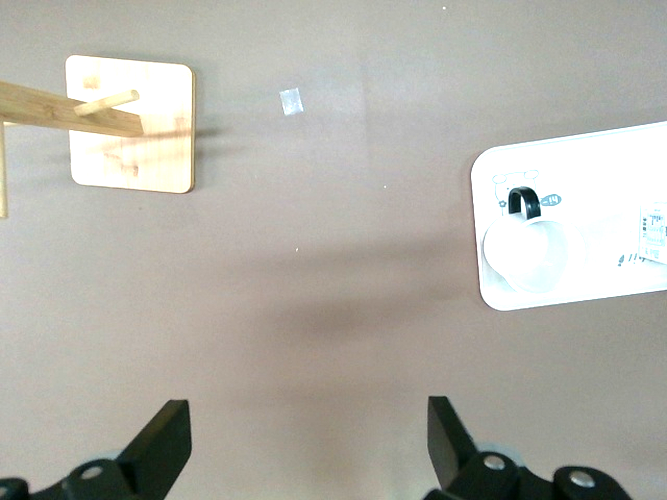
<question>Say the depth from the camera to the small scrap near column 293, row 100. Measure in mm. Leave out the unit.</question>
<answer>510</answer>
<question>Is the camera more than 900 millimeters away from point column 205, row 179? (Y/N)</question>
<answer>N</answer>
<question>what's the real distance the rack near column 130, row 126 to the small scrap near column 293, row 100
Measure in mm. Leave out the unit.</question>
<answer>200</answer>
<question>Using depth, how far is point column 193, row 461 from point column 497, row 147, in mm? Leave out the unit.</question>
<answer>634</answer>
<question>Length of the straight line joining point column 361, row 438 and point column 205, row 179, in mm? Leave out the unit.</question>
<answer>434</answer>
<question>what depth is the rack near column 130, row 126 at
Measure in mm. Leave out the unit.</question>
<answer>485</answer>
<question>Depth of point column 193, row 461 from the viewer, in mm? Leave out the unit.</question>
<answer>618</answer>
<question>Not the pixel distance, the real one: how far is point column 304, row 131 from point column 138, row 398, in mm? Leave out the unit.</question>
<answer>461</answer>
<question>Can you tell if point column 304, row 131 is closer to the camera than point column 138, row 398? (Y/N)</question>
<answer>Y</answer>
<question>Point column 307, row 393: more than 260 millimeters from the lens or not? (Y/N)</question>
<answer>Y</answer>
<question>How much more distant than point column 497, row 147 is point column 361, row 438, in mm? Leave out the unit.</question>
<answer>88</answer>
